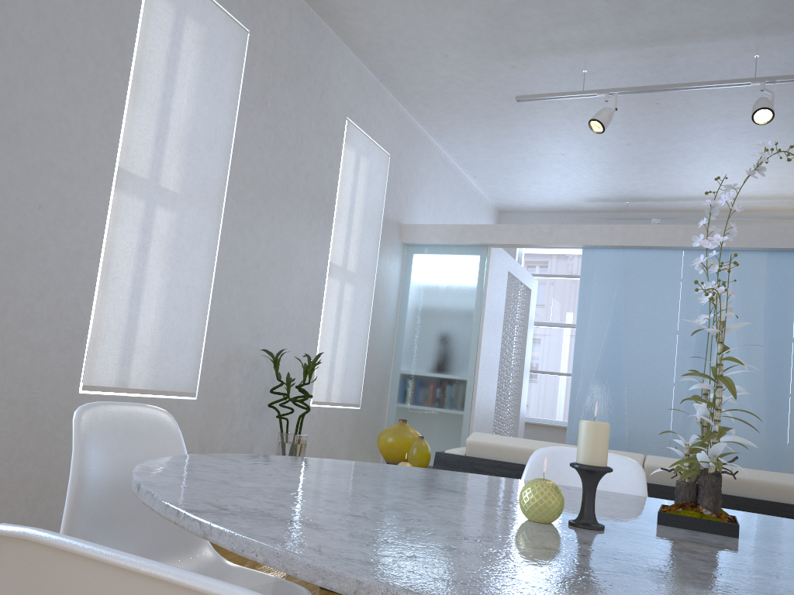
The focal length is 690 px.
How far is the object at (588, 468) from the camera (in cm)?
97.0
